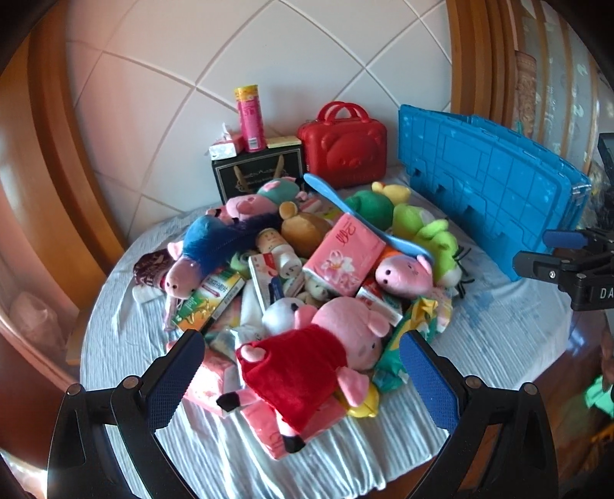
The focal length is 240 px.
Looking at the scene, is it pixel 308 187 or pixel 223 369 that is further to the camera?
pixel 308 187

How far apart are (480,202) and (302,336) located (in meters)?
0.497

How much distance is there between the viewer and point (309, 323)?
0.932 feet

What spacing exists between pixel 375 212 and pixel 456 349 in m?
0.344

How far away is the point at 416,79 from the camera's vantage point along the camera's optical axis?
684 mm

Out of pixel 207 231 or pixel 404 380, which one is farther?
pixel 207 231

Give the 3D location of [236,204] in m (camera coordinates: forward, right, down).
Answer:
(0.544, -0.159, -0.138)

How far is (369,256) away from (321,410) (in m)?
0.242

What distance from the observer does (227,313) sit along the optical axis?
39.5cm

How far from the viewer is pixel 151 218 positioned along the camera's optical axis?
775mm

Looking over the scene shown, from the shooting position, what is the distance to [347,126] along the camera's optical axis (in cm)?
63.7

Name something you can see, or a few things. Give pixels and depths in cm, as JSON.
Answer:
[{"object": "red dress", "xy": [307, 361], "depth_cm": 23.6}, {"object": "blue plastic crate", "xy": [487, 191], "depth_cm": 39.6}]

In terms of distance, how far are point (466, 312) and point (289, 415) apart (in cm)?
39.4

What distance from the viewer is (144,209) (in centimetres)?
74.2

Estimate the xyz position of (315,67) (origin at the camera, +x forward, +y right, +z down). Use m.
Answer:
(0.602, 0.044, -0.658)

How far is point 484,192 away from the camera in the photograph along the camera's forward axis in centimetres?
40.4

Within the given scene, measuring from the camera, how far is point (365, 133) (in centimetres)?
65.2

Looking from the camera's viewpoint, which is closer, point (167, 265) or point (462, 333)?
point (462, 333)
